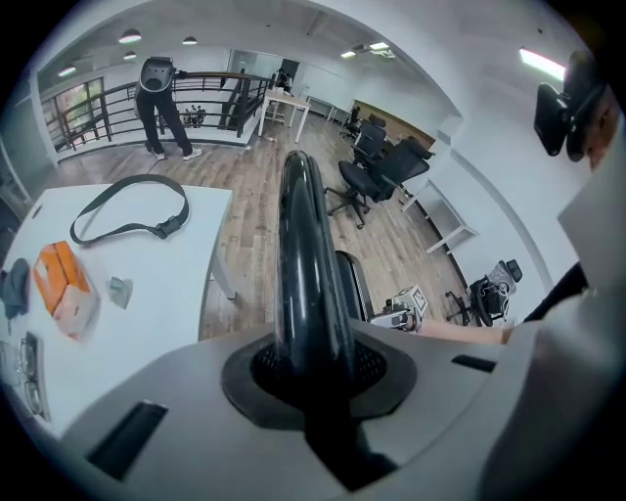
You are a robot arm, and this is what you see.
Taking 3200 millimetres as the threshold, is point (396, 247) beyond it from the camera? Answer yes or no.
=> no
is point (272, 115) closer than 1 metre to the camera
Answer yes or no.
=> no
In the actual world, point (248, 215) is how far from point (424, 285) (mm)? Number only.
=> 2148
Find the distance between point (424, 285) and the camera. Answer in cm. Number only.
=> 157.5
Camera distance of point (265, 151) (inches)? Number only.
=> 76.4
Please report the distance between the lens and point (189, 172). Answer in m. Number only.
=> 1.239
